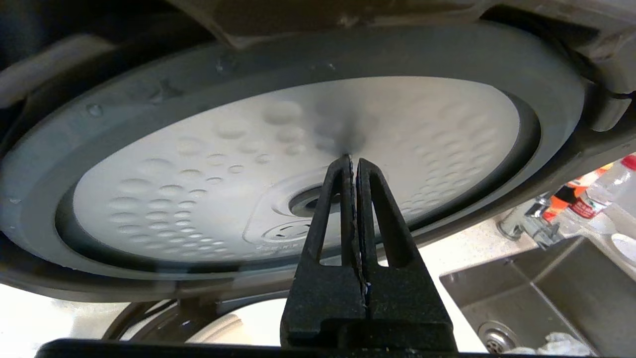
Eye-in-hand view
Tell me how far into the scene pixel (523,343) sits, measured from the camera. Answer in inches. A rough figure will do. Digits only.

30

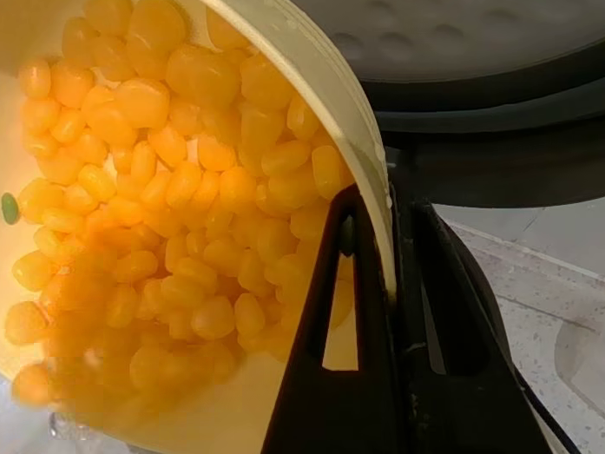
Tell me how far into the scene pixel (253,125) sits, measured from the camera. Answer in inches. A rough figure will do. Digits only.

6

